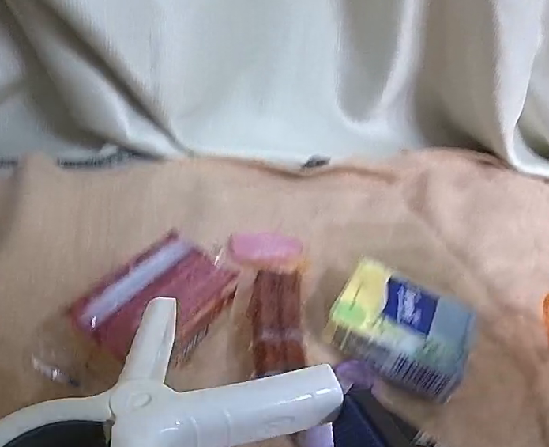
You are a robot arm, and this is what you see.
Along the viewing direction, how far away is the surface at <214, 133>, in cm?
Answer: Around 37.2 cm.
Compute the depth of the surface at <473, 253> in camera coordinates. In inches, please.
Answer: Roughly 12.9 in from the viewpoint.
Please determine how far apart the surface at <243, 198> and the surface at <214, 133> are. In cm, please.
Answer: Around 7.3 cm, point to point.
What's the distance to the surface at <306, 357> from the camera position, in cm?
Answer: Around 21.4 cm.
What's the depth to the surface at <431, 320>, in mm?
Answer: That's 234 mm.
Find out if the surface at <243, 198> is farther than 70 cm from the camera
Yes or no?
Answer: No
